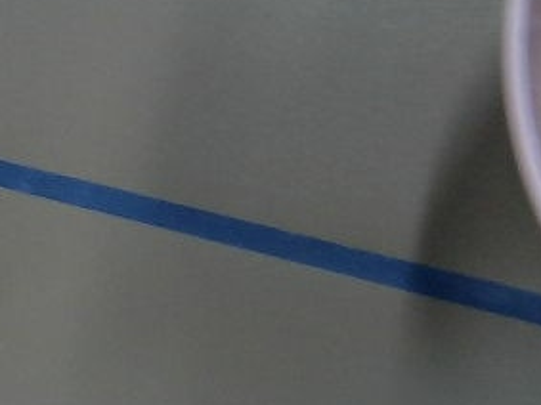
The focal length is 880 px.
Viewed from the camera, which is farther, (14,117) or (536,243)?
(14,117)

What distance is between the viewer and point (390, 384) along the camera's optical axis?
30.6 cm

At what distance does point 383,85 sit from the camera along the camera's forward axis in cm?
31.2

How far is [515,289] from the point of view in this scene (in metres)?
0.303

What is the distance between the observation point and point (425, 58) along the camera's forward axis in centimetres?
31.0

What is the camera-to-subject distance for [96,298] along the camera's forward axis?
1.050 feet

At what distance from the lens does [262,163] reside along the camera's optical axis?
1.034ft

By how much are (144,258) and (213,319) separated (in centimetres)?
3.4

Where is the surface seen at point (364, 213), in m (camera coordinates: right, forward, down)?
(0.032, 0.310, 0.004)

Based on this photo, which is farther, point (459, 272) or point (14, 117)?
point (14, 117)

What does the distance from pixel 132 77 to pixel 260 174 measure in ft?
0.195

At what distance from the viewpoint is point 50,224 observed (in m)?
0.324

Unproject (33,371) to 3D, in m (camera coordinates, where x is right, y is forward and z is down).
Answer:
(-0.089, 0.322, 0.063)

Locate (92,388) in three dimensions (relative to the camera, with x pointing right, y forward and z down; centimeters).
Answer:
(-6.5, 31.8, 6.9)

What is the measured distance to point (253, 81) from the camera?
0.317 meters

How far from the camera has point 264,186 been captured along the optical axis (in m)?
0.315

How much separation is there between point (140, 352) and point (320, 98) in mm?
111

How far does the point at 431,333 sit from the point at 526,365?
32mm

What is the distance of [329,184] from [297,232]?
20 millimetres

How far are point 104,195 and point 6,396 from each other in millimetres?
85
